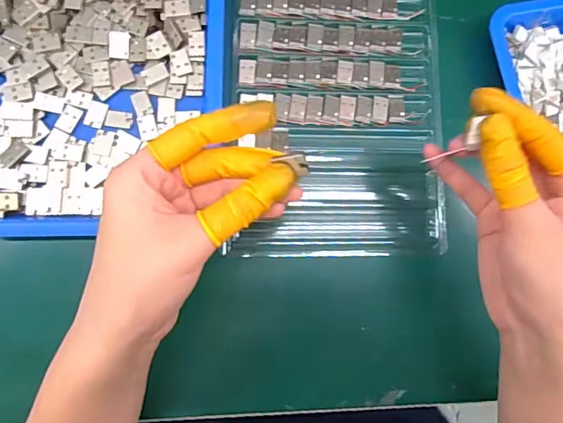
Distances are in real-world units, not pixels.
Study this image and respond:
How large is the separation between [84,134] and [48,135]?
23mm

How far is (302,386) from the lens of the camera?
0.347m

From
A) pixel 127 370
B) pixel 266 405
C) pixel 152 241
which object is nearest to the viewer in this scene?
pixel 152 241

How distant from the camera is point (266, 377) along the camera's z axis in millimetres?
346

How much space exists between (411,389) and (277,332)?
104 mm

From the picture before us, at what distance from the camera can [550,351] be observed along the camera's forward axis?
0.237m

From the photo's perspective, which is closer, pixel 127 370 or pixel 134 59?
pixel 127 370

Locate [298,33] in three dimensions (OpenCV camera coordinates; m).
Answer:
(0.013, -0.136, 0.350)

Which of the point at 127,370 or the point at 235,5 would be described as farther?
the point at 235,5

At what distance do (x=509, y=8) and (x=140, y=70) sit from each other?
0.927ft

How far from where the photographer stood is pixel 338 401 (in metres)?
0.343

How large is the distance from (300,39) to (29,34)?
191 millimetres

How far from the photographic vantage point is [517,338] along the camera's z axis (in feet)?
0.826

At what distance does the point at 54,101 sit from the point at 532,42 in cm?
35.9

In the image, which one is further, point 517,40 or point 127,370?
point 517,40

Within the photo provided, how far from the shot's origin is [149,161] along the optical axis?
23.8 cm

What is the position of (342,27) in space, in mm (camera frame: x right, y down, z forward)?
(48, -143, 353)

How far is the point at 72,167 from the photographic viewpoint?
13.21 inches

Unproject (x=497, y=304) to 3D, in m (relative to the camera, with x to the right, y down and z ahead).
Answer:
(0.119, 0.050, 0.259)

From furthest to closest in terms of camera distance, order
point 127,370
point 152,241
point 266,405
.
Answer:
point 266,405
point 127,370
point 152,241

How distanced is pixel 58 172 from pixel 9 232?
4.9cm

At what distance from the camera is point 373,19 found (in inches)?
13.94

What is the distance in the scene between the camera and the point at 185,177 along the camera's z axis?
0.257 meters
